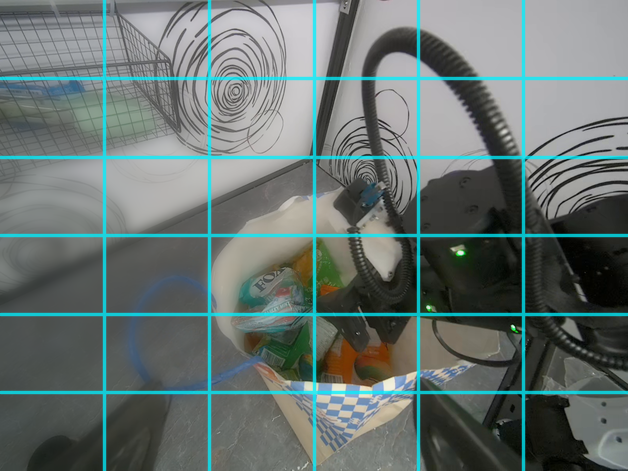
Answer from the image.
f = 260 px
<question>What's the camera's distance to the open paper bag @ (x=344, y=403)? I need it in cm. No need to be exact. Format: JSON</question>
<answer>{"value_cm": 24}</answer>
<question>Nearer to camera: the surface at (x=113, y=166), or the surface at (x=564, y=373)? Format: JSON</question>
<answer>{"value": "surface at (x=113, y=166)"}</answer>
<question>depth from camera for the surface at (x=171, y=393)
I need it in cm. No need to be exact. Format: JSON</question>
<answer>{"value_cm": 38}</answer>
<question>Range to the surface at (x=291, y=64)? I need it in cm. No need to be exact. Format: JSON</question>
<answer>{"value_cm": 66}</answer>
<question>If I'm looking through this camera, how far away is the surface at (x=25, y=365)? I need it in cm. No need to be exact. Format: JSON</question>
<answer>{"value_cm": 38}</answer>
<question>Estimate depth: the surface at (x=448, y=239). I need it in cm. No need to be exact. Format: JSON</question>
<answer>{"value_cm": 16}</answer>
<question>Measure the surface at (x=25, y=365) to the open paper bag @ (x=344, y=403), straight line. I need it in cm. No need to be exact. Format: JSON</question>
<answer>{"value_cm": 52}</answer>
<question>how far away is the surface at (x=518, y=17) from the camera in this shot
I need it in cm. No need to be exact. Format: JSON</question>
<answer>{"value_cm": 49}</answer>
